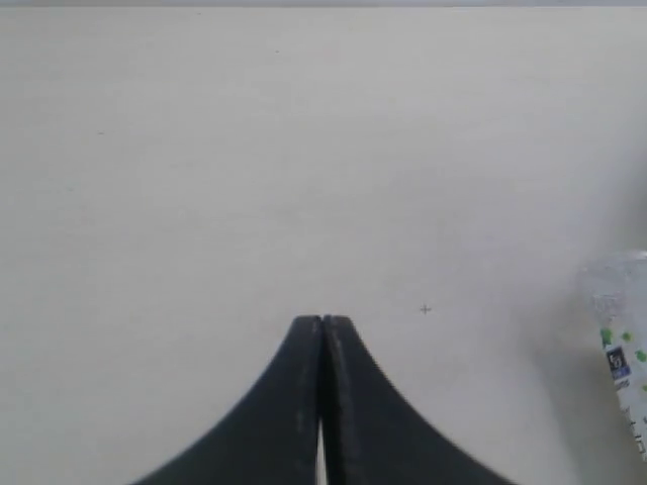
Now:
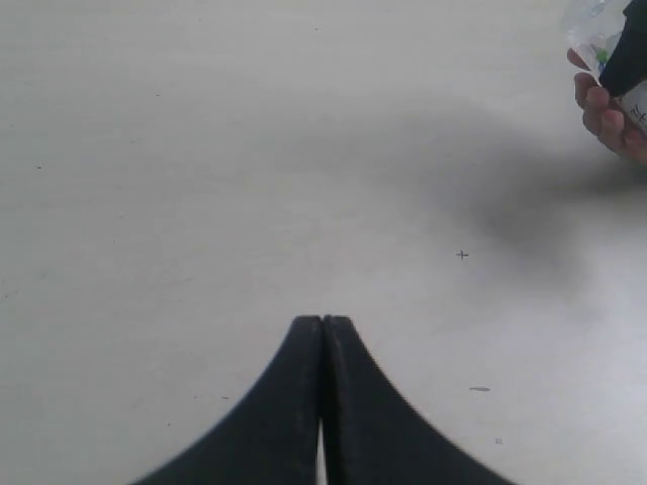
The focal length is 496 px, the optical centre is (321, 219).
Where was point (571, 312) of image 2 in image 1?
[533, 374]
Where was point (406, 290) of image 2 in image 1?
hidden
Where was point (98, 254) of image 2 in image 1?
[26, 324]
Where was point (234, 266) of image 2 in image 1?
[176, 334]
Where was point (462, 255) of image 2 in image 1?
[425, 309]
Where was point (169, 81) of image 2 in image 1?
[115, 116]
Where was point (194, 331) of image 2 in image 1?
[129, 414]
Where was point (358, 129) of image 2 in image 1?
[319, 169]
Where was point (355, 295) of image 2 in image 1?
hidden
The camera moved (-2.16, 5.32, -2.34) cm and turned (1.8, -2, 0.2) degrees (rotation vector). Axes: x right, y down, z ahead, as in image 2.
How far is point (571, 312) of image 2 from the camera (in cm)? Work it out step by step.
In image 1: (533, 374)
Lens distortion: small
Without the rotation = (533, 374) rotated by (-1.8, 2, -0.2) degrees = (557, 393)
Shift in y = 393 - 312 = 81 px
Pixels from centre = 393 - 219 = 174 px
Depth = (focal length * move down - pixels from centre * move ahead) / shift = (496 * 5.32 - 174 * (-2.34)) / 81 = (2638.72 - (-407.16)) / 81 = 3045.88 / 81 = 37.6 cm
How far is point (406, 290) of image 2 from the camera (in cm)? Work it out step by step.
In image 1: hidden, so can't triangulate
Depth by eye ~ 36.7 cm
